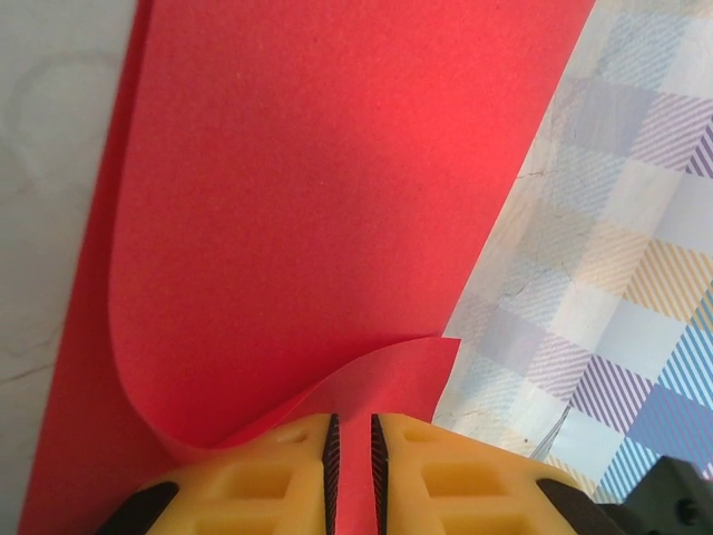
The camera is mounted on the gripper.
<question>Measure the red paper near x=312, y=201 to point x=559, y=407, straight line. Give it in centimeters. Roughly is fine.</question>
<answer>My estimate is 55 centimeters.</answer>
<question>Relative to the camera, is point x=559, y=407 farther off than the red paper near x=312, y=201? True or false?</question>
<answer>True</answer>
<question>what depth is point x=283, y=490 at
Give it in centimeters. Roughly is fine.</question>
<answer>Its depth is about 7 centimeters.</answer>
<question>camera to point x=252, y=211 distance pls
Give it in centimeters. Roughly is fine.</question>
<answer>It's 6 centimeters away.</answer>
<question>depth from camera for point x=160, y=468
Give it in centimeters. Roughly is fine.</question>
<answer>About 6 centimeters.</answer>
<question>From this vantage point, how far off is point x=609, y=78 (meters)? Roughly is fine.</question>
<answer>Estimated at 0.15 meters.</answer>
